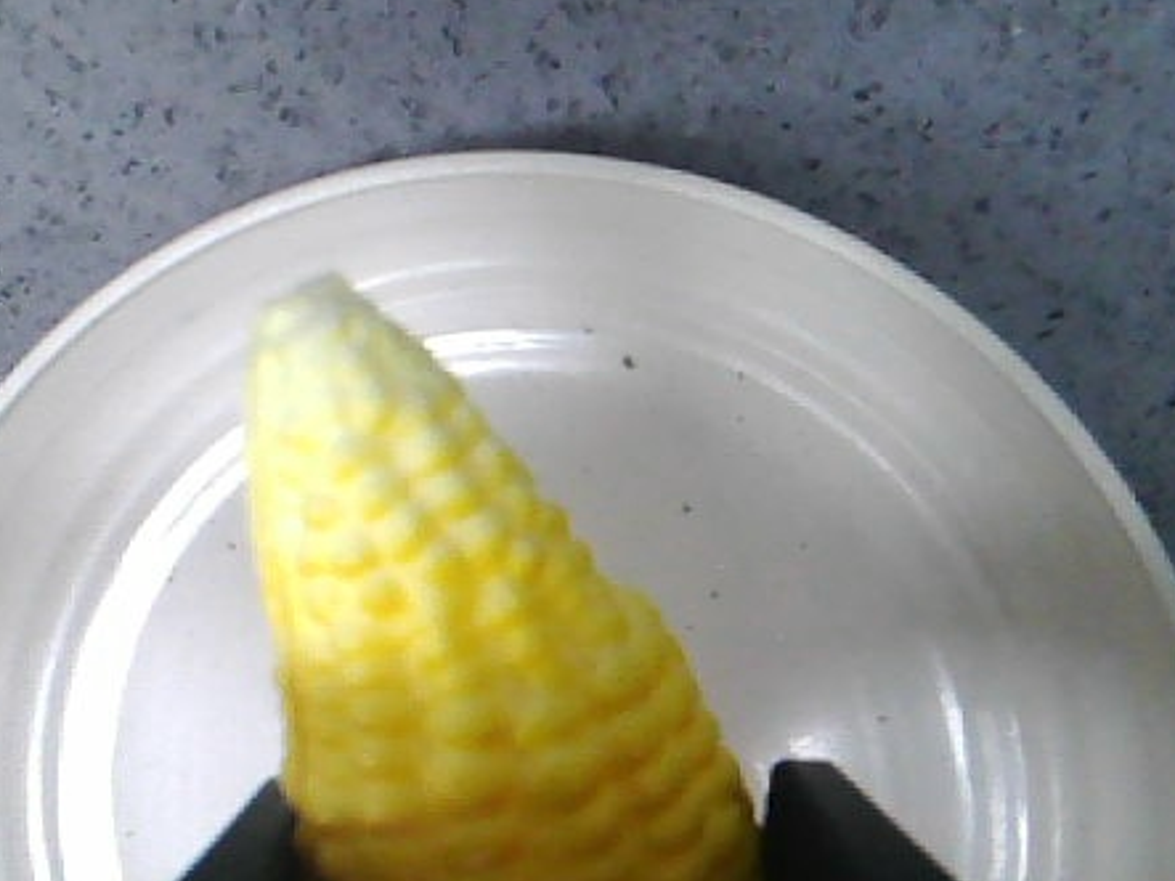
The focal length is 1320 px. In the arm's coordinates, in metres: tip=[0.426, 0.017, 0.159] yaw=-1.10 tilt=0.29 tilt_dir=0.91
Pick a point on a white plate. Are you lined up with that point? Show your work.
White plate: at (913, 585)
Where the gripper would land: (548, 860)
Gap right in the image ≈ 0.044 m
Gap up in the image ≈ 0.014 m
Image right, in the arm's axes = (cos(yaw), sin(yaw)) = (cos(-1.10), sin(-1.10)) = (0.454, -0.891)
Image up, in the arm's axes = (-sin(yaw), cos(yaw)) = (0.891, 0.454)
Move = gap right · image right + gap up · image up = 0.044 · (0.454, -0.891) + 0.014 · (0.891, 0.454) = (0.032, -0.033) m
Goal = tip + move = (0.426, 0.017) + (0.032, -0.033) = (0.458, -0.016) m
Length of the move = √(0.032² + (-0.033)²) = 0.046 m
Lined up (within 0.02 m)? 0.046 ≥ 0.02, so no
